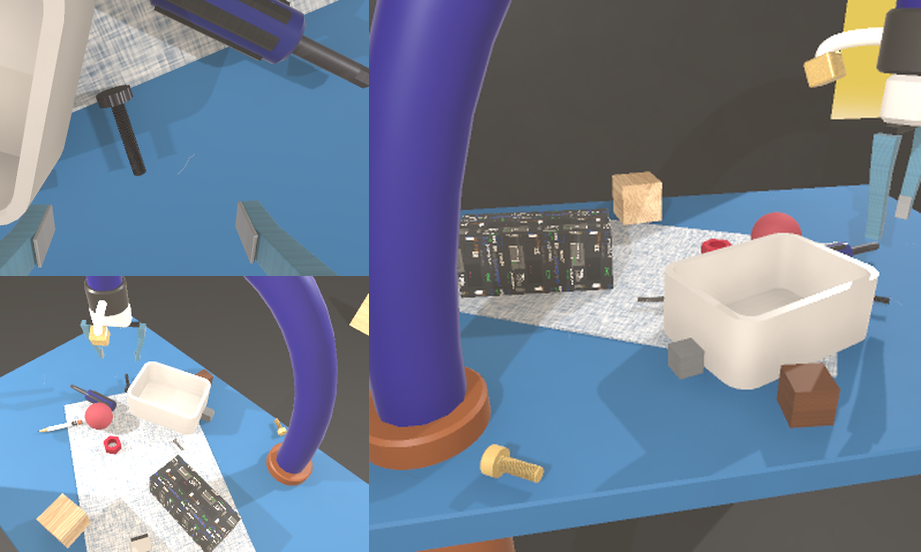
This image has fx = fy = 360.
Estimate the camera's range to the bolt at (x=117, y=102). 7.2 in
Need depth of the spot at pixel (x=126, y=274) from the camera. 9.9 in
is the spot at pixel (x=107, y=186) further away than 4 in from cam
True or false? True
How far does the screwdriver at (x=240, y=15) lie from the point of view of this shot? 6.5 in
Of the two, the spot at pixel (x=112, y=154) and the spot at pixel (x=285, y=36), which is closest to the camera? The spot at pixel (x=285, y=36)
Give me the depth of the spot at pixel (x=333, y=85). 8.3 in
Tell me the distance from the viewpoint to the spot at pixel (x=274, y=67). 8.0 in
